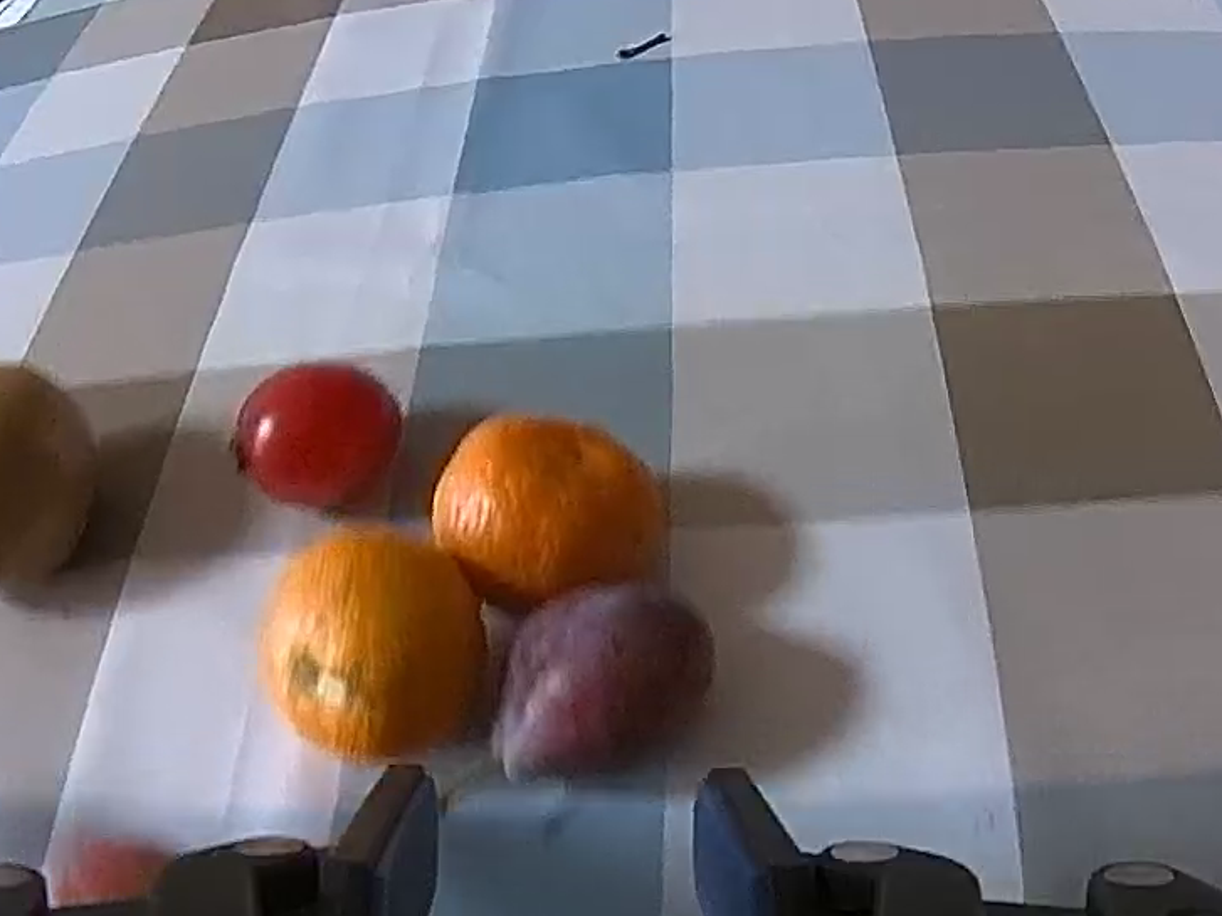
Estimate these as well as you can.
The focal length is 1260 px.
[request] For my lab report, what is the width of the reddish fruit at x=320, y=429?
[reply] 0.036 meters.
